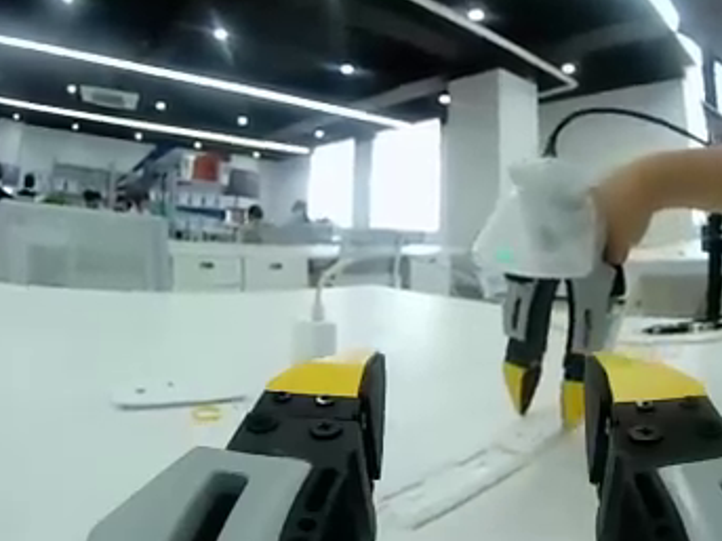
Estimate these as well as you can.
Relative to the camera, the holder at 470,474 sits at a depth of 0.28 meters.
The camera sees the spot at 264,432 at a depth of 0.09 meters.
The camera sees the spot at 617,224 at a depth of 0.27 meters.
Relative to the camera, the spot at 146,139 sits at a depth of 6.10 meters.
